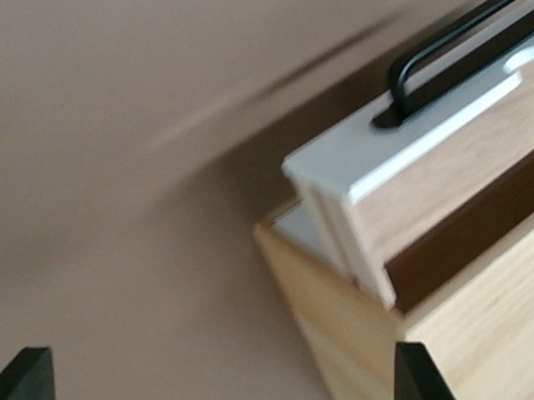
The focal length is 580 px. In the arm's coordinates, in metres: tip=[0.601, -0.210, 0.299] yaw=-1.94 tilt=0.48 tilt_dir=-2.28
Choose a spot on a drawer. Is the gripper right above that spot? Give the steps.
Drawer: at (481, 70)
Where the gripper would land: (69, 135)
Offset right in the image ≈ 0.242 m
Offset up in the image ≈ 0.048 m
Image right, in the arm's axes = (cos(yaw), sin(yaw)) = (cos(-1.94), sin(-1.94)) = (-0.361, -0.933)
Image up, in the arm's axes = (-sin(yaw), cos(yaw)) = (0.933, -0.361)
Move = offset right × image right + offset up × image up = 0.242 × (-0.361, -0.933) + 0.048 × (0.933, -0.361) = (-0.043, -0.243) m
Target = tip + move = (0.601, -0.210) + (-0.043, -0.243) = (0.558, -0.453) m
Distance to move = √((-0.043)² + (-0.243)²) = 0.247 m
Lined up (within 0.02 m)? 0.247 ≥ 0.02, so no
